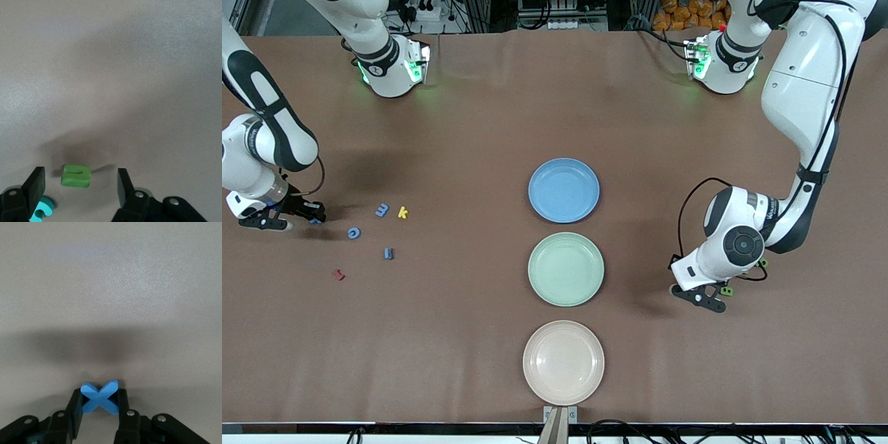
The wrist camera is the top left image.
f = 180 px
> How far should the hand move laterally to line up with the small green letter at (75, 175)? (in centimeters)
left 0.3
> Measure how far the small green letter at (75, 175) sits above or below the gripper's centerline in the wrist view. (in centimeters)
up 0.9
